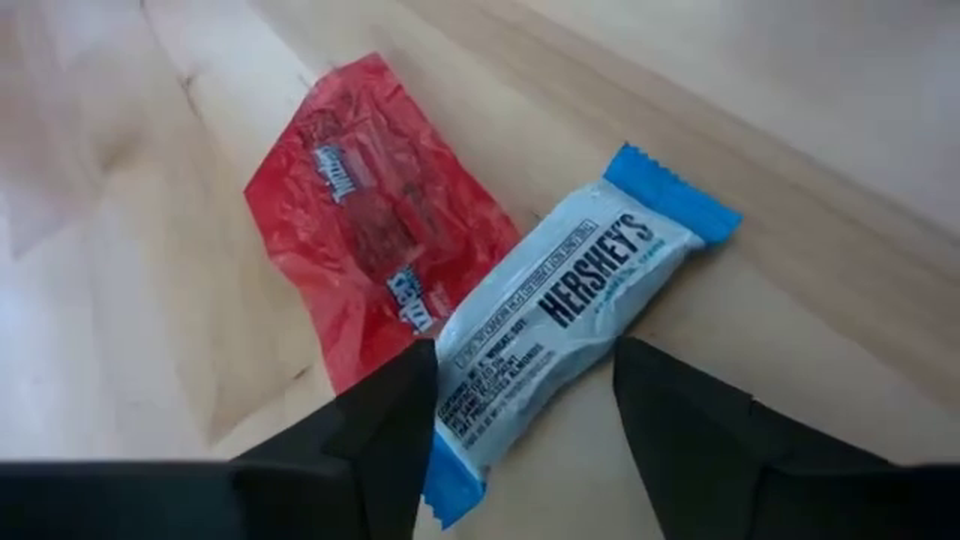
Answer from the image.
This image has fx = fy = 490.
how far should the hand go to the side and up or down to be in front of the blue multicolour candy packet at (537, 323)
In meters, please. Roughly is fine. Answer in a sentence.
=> Move 0.00 meters to the right and 0.01 meters up.
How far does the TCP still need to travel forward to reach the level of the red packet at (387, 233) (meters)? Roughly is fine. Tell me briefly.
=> 0.03 meters.
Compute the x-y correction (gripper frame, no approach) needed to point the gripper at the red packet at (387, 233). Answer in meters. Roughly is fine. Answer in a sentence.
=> The in-plane displacement from the gripper axis to the red packet at (387, 233) amounts to 0.04 meters to the left and 0.02 meters up.
